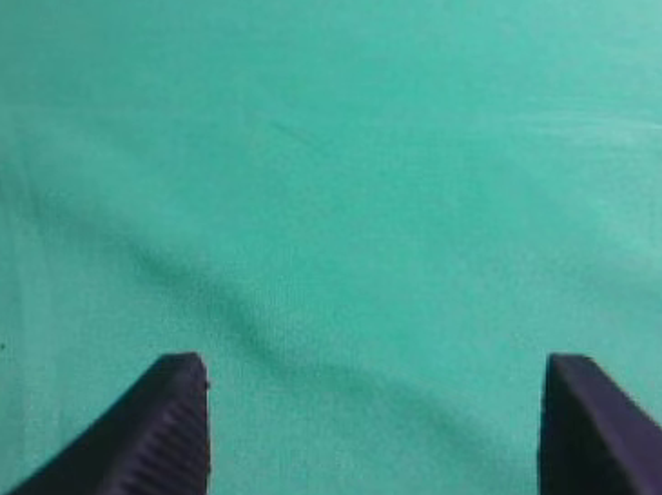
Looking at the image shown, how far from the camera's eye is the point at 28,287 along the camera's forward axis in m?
0.27

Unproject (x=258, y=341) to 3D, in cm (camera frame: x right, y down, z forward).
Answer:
(-2.1, 2.7, 25.8)

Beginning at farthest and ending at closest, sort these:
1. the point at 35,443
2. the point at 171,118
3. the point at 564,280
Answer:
the point at 171,118
the point at 564,280
the point at 35,443

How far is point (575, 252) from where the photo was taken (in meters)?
0.29

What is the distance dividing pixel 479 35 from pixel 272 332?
0.19m

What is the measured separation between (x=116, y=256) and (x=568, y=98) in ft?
0.61

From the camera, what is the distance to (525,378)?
0.25 metres

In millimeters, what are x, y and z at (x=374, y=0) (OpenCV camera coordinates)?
(20, -114, 404)

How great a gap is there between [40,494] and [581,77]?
1.050ft

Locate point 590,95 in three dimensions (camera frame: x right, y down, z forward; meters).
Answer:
(0.105, -0.061, 0.353)

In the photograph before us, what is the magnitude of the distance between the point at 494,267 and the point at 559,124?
86 millimetres

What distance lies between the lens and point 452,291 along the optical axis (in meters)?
0.27

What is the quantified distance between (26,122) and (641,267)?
0.727 feet

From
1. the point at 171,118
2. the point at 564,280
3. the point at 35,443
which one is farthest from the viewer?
the point at 171,118

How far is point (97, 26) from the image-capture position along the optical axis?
0.38m

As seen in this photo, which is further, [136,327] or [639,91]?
[639,91]

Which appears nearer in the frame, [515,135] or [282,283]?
[282,283]

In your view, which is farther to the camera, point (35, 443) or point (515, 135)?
point (515, 135)

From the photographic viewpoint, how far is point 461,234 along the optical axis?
29.2cm

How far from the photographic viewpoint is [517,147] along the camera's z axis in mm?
326

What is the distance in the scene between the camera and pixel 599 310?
0.27m

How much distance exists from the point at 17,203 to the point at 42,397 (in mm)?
81

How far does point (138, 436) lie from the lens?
0.315ft
